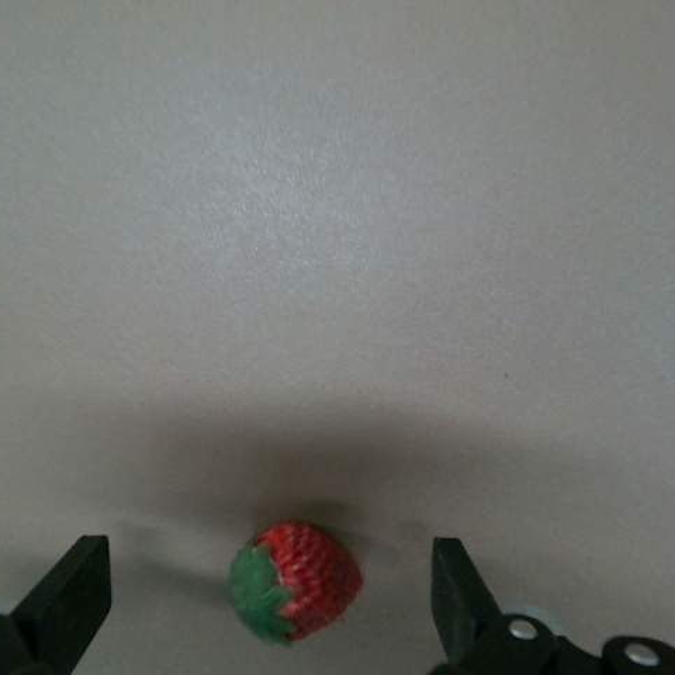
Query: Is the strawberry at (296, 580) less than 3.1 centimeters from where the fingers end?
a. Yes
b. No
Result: a
